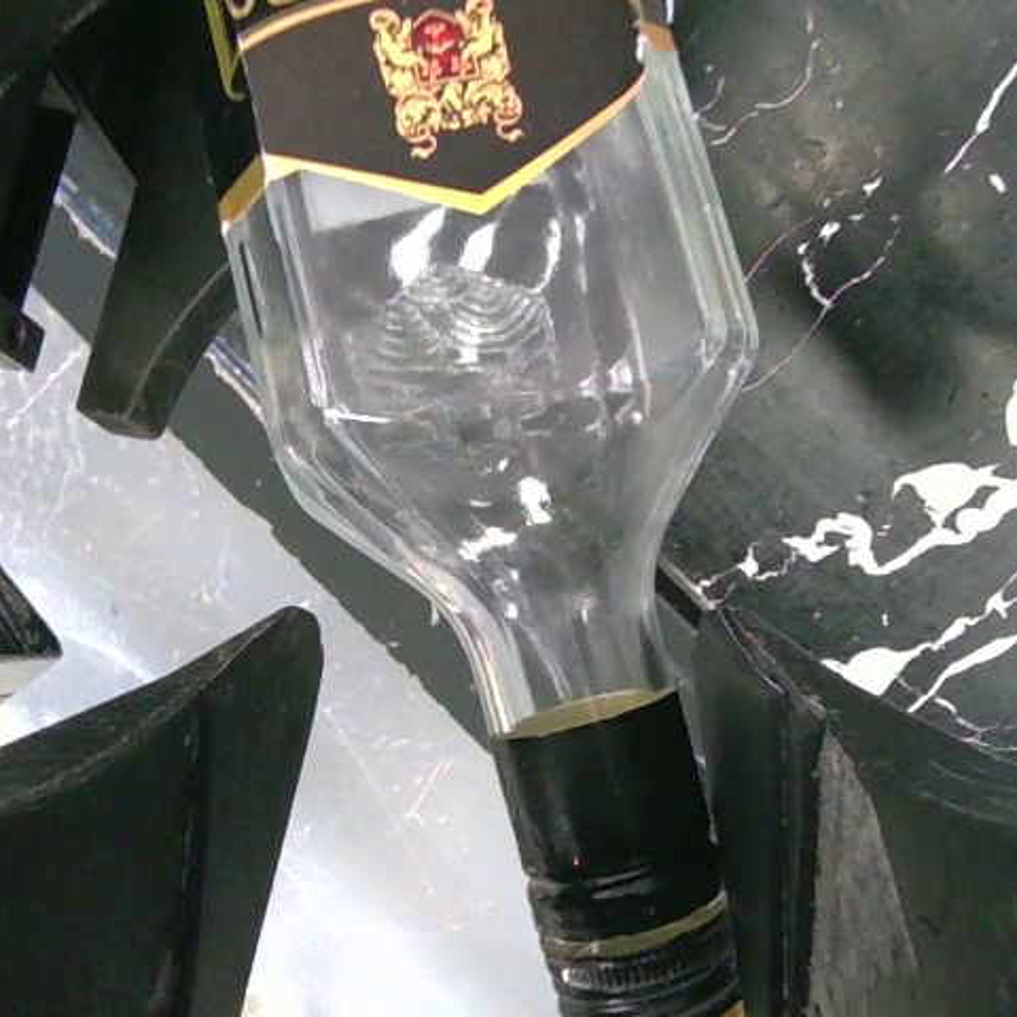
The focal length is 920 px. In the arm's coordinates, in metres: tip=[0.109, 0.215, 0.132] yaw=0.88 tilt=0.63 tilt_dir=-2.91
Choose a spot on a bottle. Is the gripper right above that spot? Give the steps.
Bottle: at (496, 295)
Going straight down, the gripper lands at: (752, 391)
Gap right in the picture ~ 0.008 m (as if seen from straight overhead; perspective puts the point's pixel left of the landing spot)
Gap up in the picture ~ 0.059 m
Picture right, in the arm's axes = (cos(yaw), sin(yaw)) = (cos(0.88), sin(0.88)) = (0.637, 0.771)
Picture up, in the arm's axes = (-sin(yaw), cos(yaw)) = (-0.771, 0.637)
Move = gap right * picture right + gap up * picture up = 0.008 * (0.637, 0.771) + 0.059 * (-0.771, 0.637) = (-0.040, 0.044) m
Target = tip + move = (0.109, 0.215) + (-0.040, 0.044) = (0.069, 0.259) m
Length of the move = sqrt((-0.040)**2 + 0.044**2) = 0.059 m
Lined up (within 0.02 m)? 0.059 >= 0.02, so no
